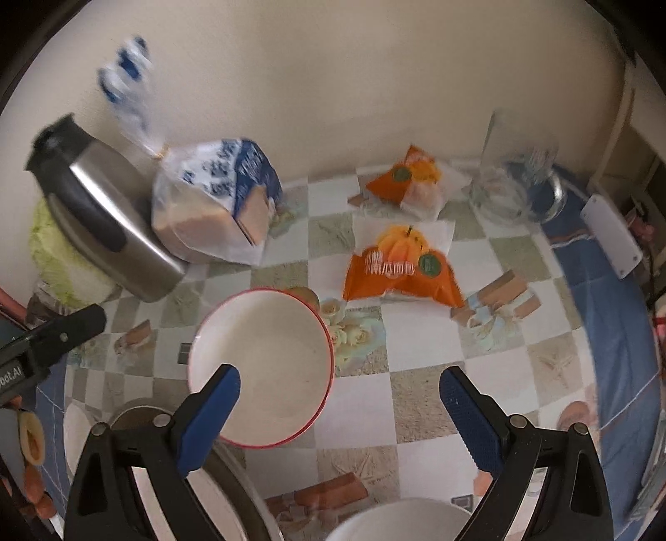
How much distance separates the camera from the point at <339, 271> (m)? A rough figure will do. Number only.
0.25

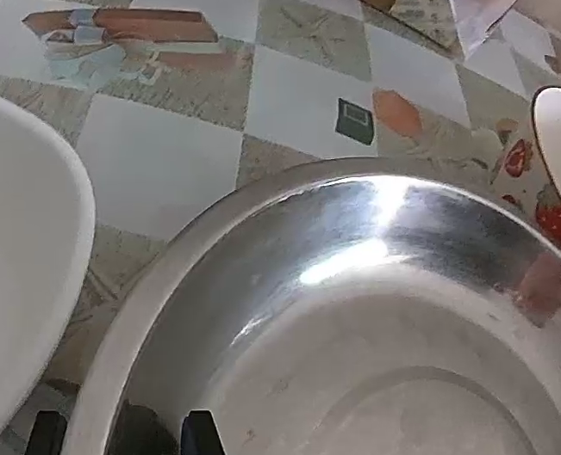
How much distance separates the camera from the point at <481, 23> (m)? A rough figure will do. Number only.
0.30

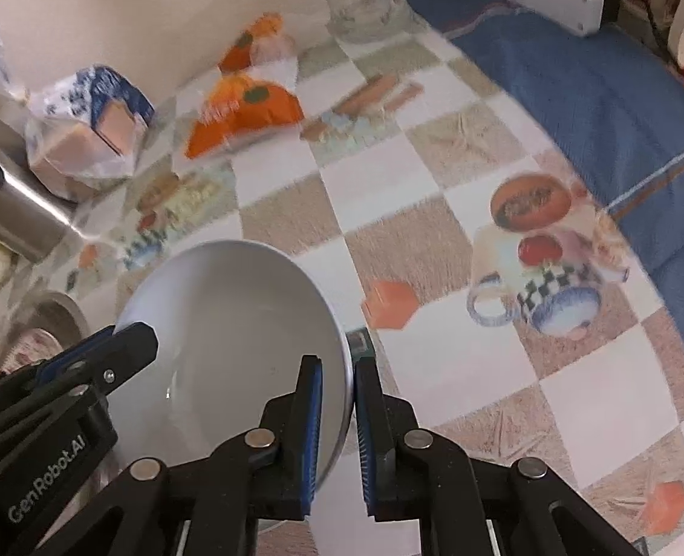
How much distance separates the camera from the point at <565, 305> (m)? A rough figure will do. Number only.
0.17

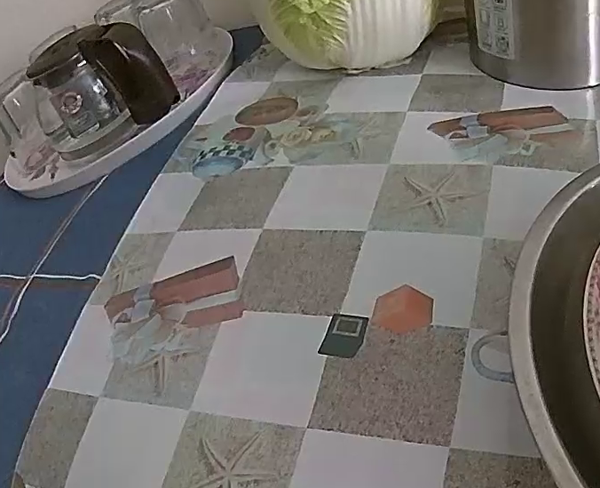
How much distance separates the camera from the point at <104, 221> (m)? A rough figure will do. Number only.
0.41

